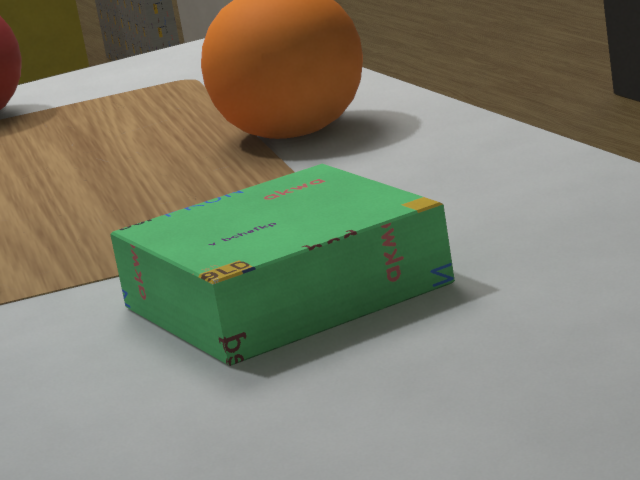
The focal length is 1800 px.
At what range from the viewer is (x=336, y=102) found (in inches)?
30.31

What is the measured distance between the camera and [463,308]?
0.569 meters

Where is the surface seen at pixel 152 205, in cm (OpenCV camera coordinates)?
(-6.8, -1.4, 72.7)

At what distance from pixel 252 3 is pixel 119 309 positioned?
19.6 centimetres

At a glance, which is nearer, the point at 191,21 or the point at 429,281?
the point at 429,281

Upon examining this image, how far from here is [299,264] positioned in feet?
1.834

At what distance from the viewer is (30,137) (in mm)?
867

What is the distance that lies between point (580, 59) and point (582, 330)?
120.51 inches

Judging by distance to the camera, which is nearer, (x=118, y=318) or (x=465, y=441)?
(x=465, y=441)

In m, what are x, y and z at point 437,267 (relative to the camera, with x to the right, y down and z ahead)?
(0.038, 0.009, 0.586)

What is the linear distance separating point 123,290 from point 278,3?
0.194 metres

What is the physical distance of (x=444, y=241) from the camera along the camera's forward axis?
58.5 cm

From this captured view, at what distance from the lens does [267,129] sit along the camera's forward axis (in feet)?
2.532

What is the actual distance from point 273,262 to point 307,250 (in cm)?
1.2

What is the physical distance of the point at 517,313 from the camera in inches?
21.95

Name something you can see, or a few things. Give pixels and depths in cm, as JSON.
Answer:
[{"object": "box", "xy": [282, 260], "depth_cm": 55.5}]

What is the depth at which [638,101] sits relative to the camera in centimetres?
319.3

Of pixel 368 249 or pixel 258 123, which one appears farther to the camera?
pixel 258 123
